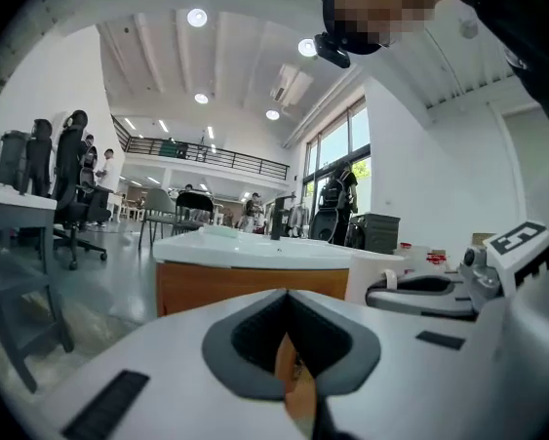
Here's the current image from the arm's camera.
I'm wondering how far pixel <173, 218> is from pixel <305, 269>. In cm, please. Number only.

192.4

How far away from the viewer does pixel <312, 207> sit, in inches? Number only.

203.4

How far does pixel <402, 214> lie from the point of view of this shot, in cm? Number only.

184.4

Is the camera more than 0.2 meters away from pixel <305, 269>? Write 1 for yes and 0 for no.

1

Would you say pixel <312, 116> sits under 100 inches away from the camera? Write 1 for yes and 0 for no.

0

